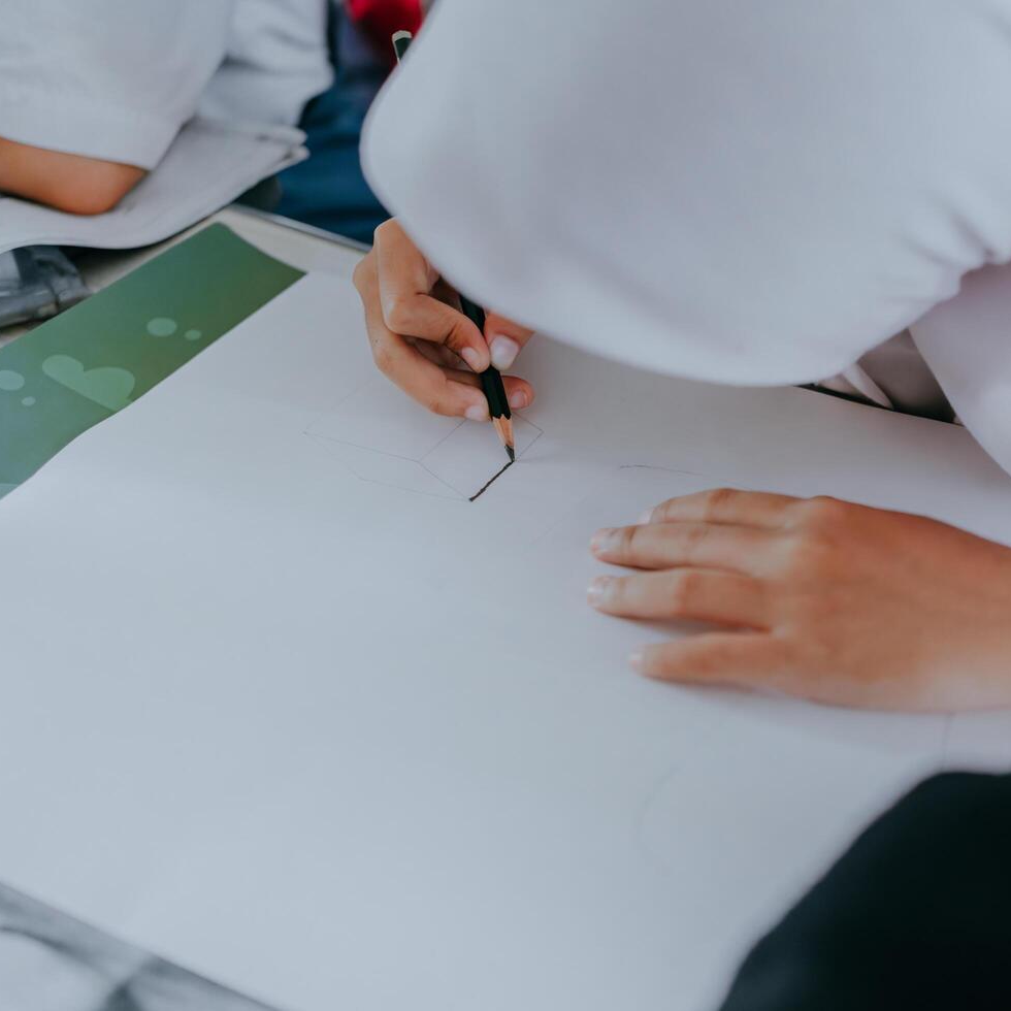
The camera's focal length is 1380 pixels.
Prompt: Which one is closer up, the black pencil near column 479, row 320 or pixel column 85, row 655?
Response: Pixel column 85, row 655

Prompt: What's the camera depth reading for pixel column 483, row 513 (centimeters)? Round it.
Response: 43 cm

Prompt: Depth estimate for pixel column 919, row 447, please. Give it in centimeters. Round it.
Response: 45 cm

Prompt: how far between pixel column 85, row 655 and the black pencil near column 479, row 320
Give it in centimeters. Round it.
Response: 17 cm

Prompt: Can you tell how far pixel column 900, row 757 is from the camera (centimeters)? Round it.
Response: 37 cm

